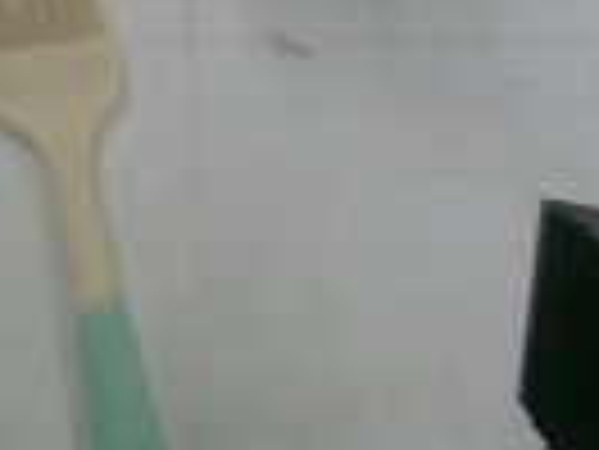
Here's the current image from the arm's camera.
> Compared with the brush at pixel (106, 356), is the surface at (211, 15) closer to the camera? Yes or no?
no
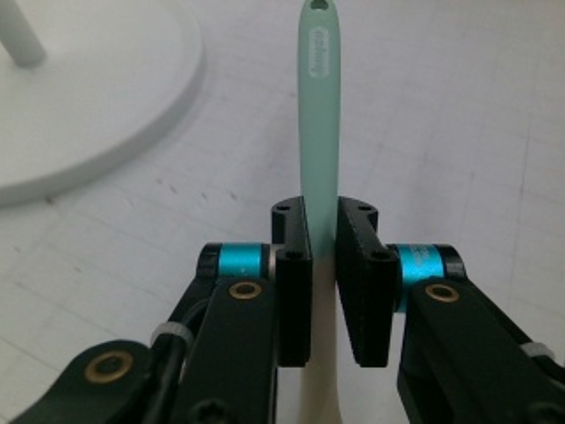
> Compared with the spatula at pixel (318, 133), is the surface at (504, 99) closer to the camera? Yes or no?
no
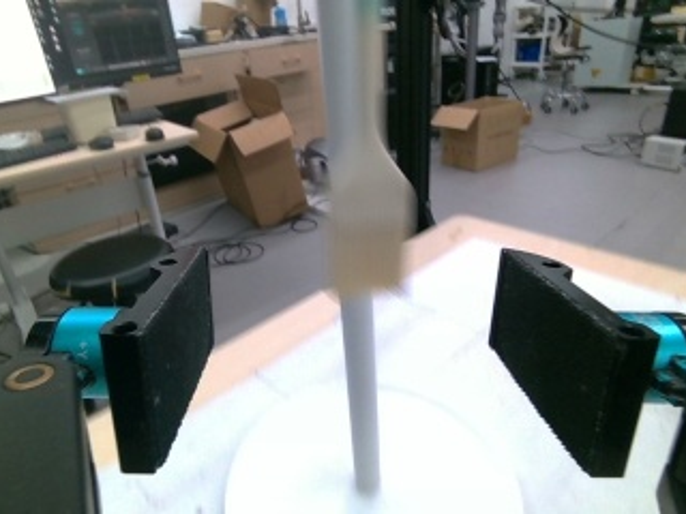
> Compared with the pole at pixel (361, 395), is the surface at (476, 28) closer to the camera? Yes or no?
no
